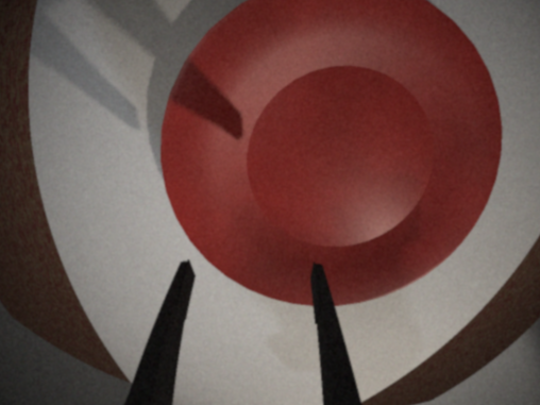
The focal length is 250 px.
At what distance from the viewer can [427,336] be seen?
0.850 ft

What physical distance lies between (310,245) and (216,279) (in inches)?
3.50

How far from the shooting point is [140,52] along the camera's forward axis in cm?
11.8

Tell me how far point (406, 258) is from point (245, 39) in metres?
0.18

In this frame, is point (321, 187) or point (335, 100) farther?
point (321, 187)

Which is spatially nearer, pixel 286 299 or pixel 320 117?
pixel 320 117

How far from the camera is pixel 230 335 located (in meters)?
0.26

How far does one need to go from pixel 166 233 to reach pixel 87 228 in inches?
3.48

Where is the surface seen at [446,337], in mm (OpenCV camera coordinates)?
(259, 202, 266)

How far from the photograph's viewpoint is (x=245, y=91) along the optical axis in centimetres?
12.2

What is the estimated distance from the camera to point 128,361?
0.35m

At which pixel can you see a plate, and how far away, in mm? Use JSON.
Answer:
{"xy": [331, 139], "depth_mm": 138}

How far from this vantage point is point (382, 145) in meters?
0.14

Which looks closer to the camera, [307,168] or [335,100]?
[335,100]

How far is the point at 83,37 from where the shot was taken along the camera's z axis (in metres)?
0.11

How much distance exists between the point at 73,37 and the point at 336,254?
0.25 meters

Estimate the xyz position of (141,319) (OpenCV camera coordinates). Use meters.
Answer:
(-0.159, 0.143, 0.257)

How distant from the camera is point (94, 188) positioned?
16.8 centimetres
